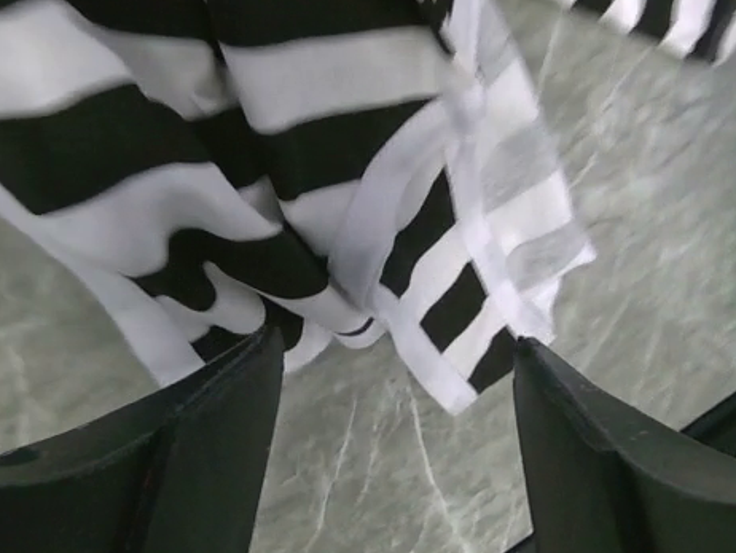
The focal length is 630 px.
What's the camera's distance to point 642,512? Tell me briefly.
Along the camera's viewing axis, point 642,512 is 6.1 cm out.
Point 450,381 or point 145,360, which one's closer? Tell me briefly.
Checking point 145,360 against point 450,381, the one with less depth is point 145,360.
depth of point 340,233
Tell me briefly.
Point 340,233 is at a depth of 17.4 cm.
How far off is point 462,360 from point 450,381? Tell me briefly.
The real-world distance between point 450,381 and point 462,360 is approximately 0.9 cm.
